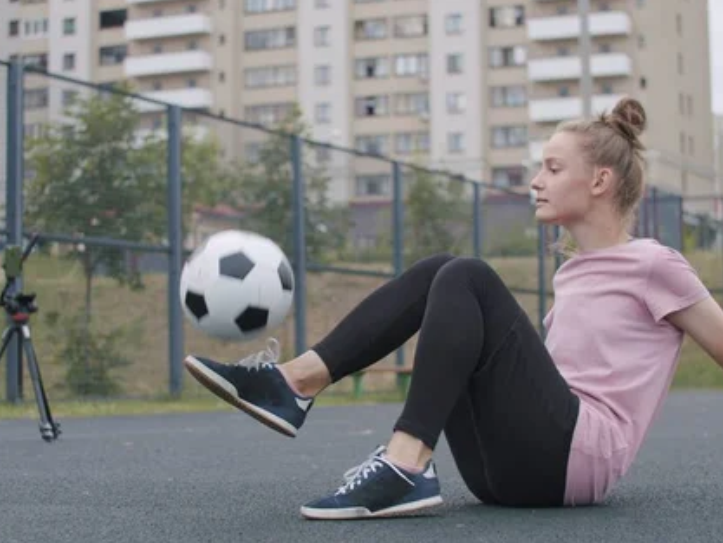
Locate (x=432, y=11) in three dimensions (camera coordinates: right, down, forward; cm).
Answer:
(280, -1024, 5754)

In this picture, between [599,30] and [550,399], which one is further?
[599,30]

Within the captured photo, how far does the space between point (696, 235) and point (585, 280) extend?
19.5 meters

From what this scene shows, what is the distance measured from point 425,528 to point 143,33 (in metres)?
59.4

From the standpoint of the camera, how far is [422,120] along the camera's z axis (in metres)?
58.3

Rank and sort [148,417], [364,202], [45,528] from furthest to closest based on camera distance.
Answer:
[364,202]
[148,417]
[45,528]

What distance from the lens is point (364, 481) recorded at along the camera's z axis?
3.31m

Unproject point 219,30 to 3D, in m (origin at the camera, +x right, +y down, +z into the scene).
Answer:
(-5.99, -10.16, 61.37)

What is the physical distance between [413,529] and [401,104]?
56.0 metres

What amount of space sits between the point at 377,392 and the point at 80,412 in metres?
4.80

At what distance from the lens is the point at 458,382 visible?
3.28m

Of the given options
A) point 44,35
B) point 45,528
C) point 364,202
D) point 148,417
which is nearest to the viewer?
point 45,528

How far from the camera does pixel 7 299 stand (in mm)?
7145

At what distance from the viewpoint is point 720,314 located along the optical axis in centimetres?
349

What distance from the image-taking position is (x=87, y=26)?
57384mm

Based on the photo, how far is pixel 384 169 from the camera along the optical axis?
53.9 feet

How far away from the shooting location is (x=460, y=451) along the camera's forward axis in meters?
3.64

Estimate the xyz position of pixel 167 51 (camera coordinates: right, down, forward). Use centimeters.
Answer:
(-828, -939, 6204)

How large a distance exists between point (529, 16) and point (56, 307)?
4734 centimetres

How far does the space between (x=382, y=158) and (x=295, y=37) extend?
44.4m

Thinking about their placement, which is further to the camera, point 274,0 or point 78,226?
point 274,0

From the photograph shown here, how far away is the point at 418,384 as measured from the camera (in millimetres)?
3272

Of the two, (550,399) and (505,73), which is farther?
(505,73)
